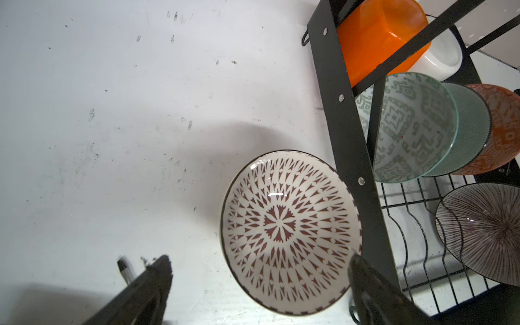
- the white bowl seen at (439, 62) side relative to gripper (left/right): right
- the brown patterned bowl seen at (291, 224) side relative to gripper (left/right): right
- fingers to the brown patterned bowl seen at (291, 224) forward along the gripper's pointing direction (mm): 76
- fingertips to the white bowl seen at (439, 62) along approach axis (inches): 9
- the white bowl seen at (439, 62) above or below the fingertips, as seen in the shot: above
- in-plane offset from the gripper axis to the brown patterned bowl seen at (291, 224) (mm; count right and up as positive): (35, -50)
